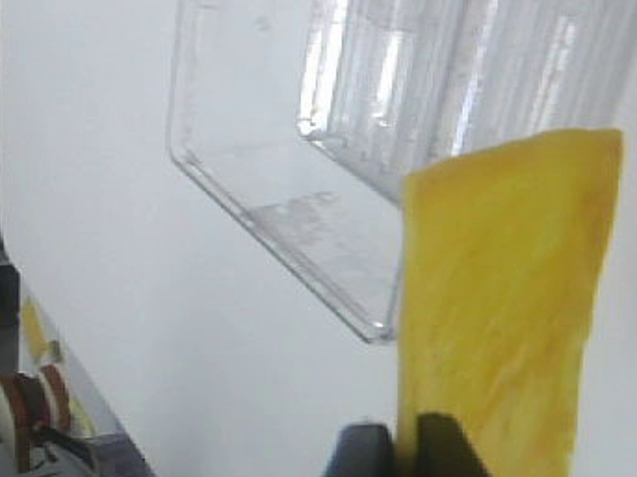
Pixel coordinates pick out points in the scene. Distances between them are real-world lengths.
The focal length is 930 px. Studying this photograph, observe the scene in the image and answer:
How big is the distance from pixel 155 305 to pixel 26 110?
19.2 centimetres

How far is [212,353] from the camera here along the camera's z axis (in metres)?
0.45

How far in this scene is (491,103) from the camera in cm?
26.9

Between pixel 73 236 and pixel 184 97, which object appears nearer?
pixel 184 97

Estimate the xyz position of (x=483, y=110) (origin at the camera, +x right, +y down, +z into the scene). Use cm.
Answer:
(4.9, -3.8, 27.1)

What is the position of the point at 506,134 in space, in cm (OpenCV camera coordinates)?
(5.4, -3.0, 26.5)

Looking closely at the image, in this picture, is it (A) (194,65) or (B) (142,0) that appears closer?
(A) (194,65)

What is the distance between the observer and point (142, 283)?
506mm

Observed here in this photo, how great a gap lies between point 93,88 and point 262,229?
25.7cm

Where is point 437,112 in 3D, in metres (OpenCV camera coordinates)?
(0.037, -0.040, 0.289)

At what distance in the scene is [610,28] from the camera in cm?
23.1

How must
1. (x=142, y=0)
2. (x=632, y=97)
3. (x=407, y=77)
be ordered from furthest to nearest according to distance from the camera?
1. (x=142, y=0)
2. (x=407, y=77)
3. (x=632, y=97)

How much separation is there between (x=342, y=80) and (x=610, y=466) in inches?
6.22

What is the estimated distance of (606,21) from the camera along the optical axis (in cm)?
23.1

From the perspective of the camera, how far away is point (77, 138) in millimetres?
550

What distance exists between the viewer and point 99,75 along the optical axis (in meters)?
0.51

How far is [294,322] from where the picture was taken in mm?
382

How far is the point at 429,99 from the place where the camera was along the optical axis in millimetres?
291

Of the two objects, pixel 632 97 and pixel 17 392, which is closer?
pixel 632 97

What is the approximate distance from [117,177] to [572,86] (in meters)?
0.32

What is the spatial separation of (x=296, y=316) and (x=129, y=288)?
171mm

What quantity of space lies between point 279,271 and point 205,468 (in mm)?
145

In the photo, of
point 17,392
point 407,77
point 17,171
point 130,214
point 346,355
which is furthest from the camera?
point 17,392
